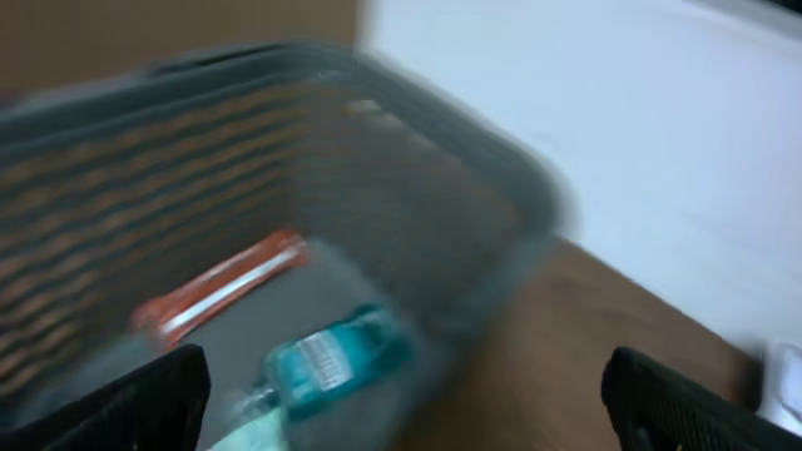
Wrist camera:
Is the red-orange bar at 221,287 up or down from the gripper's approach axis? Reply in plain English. In the gripper's frame, the vertical direction toward the red-orange bar at 221,287 is down.
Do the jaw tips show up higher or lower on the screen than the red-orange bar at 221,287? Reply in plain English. The jaw tips are lower in the frame.
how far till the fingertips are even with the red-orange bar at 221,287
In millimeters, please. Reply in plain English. In the pointing direction, the distance still to close between the jaws and the red-orange bar at 221,287 is 300 millimeters.
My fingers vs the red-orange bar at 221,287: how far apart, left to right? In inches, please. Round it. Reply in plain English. With respect to the gripper tips, the lateral displacement of the red-orange bar at 221,287 is 8 inches to the left.
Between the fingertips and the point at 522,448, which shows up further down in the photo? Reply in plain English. The point at 522,448 is further down in the photo.
